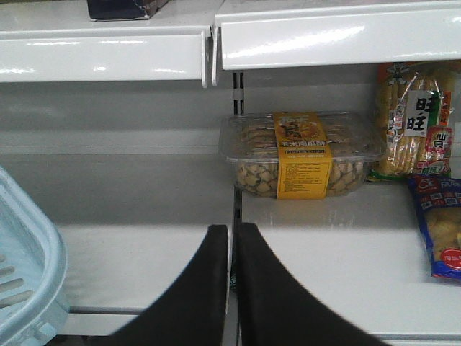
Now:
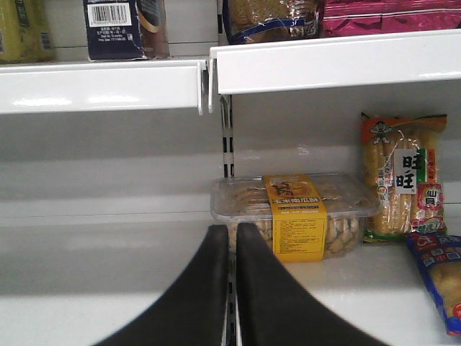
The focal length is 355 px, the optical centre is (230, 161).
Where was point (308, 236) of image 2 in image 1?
[312, 178]
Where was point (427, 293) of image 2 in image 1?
[420, 234]
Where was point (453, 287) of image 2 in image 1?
[445, 232]
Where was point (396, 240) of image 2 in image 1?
[399, 180]
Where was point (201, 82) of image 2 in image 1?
[205, 51]
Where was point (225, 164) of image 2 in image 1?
[235, 100]
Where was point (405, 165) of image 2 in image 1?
[418, 107]
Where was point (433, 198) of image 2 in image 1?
[442, 141]
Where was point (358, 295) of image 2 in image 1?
[354, 233]
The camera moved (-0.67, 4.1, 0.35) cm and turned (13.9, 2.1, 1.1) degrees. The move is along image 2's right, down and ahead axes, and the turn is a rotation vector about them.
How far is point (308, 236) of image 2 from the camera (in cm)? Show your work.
In image 1: (312, 178)
Lens distortion: small
Without the rotation = (312, 178) rotated by (-13.9, -2.1, -1.1) degrees = (303, 265)
Shift in y = 265 - 236 = 29 px
Pixels from centre = 265 - 161 = 104 px
Depth = (focal length * move down - pixels from centre * move ahead) / shift = (355 * 4.1 - 104 * 0.35) / 29 = (1455.5 - 36.4) / 29 = 1419.1 / 29 = 48.9 cm
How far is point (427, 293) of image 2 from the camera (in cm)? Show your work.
In image 1: (420, 234)
Lens distortion: small
Without the rotation = (420, 234) rotated by (-13.9, -2.1, -1.1) degrees = (421, 324)
Shift in y = 324 - 293 = 31 px
Pixels from centre = 324 - 161 = 163 px
Depth = (focal length * move down - pixels from centre * move ahead) / shift = (355 * 4.1 - 163 * 0.35) / 31 = (1455.5 - 57.05) / 31 = 1398.45 / 31 = 45.1 cm
